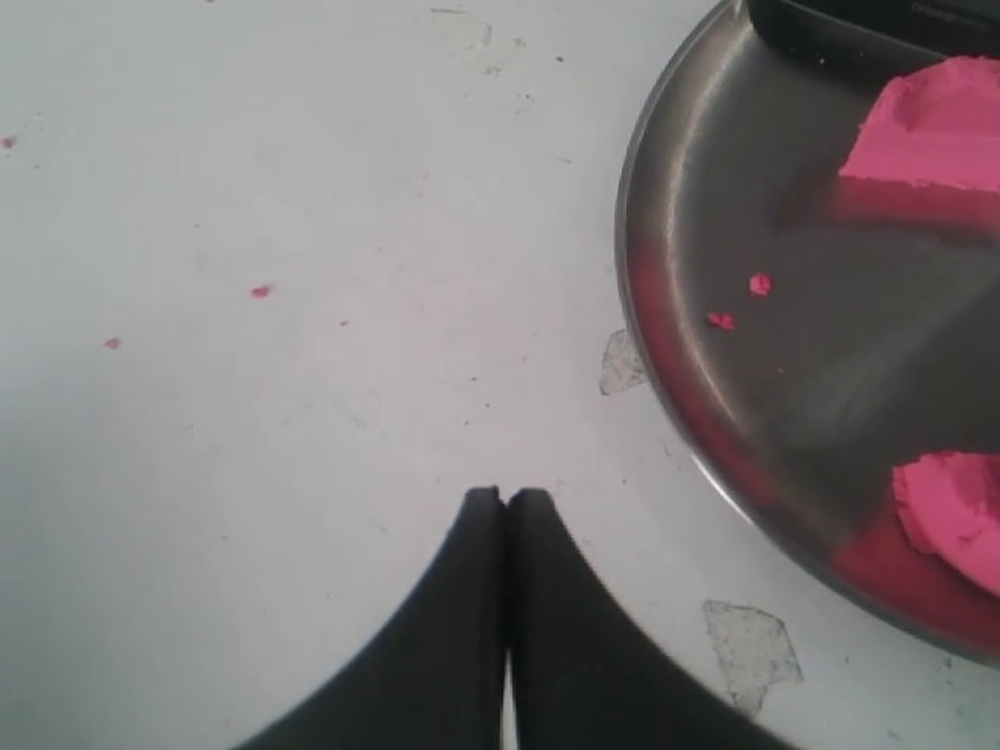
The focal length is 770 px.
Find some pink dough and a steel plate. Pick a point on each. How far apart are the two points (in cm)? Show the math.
Pink dough: pixel (932, 125), depth ~ 24.5 cm
Steel plate: pixel (863, 367), depth ~ 23.5 cm
Offset in the image plane ~ 8.0 cm
Depth offset = 24.5 - 23.5 = 1.0 cm
Total distance = sqrt(offset in the image plane**2 + depth offset**2) = sqrt(8.0**2 + 1.0**2) = 8.1 cm
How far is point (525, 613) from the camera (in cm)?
8.2
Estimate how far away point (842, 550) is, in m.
0.211
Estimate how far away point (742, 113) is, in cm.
27.4
